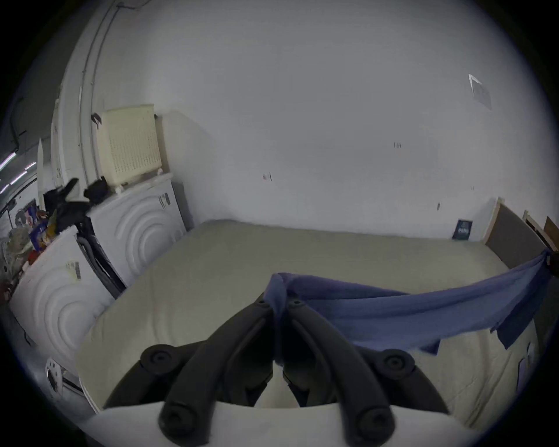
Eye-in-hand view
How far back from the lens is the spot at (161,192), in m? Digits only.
0.793

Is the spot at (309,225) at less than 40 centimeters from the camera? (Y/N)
N

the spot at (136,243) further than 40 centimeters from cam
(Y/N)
Y

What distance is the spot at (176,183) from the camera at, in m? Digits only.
1.020

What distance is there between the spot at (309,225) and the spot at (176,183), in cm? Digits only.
96.3

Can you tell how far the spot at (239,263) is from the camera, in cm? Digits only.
63.6

